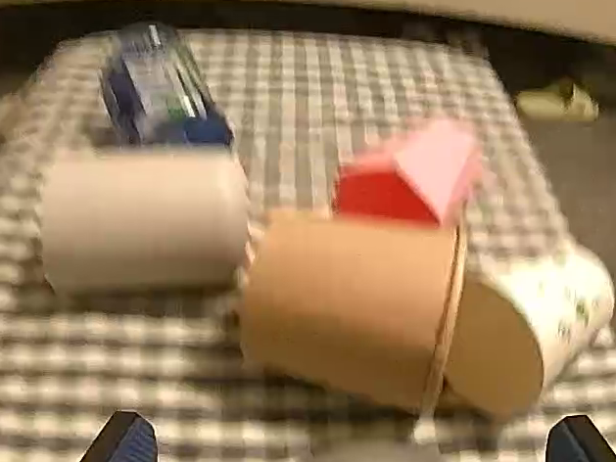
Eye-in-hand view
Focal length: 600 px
Q: Reading the objects left to right like words in a sentence, does the plastic bottle at pixel <158, 87> come after or before the white printed cup at pixel <553, 312>?
A: before
Q: Turning the picture 90 degrees clockwise into portrait, which half would hold the white printed cup at pixel <553, 312>, the bottom or top?
A: bottom
Q: Would sliding the brown paper cup at pixel <343, 312> rightward in the image start closing the horizontal gap to the plastic bottle at pixel <158, 87>?
A: no
Q: To slide the white roll at pixel <143, 218> toward the brown paper cup at pixel <343, 312>, which way do I push it, right or left, from the camera's view?
A: right
